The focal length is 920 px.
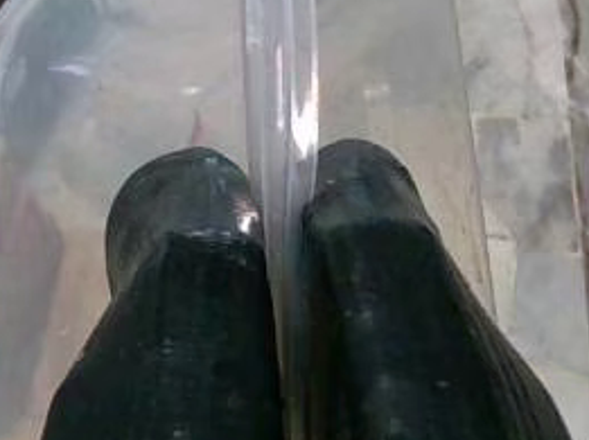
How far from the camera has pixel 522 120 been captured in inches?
45.71

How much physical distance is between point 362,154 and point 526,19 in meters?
1.246

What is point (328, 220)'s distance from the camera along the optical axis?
0.079m

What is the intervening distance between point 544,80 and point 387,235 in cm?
118.0

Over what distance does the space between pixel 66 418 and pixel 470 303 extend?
1.23 inches

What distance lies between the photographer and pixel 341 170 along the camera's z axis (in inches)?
3.41

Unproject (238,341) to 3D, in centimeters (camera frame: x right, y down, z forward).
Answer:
(-0.4, 0.9, 6.7)

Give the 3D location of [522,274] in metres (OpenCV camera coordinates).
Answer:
(0.243, 0.056, 1.032)

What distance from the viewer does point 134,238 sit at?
0.270 ft

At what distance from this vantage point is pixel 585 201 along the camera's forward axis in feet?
3.550

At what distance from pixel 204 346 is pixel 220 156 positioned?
2.7 cm

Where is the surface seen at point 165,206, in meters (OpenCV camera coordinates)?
(-0.011, -0.001, 0.080)

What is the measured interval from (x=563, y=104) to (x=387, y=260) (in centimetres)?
115.4

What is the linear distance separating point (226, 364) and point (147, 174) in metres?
0.030

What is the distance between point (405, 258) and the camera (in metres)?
0.072

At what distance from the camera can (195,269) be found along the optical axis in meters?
0.071

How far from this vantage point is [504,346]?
0.070 metres

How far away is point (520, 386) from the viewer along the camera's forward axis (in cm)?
6.7
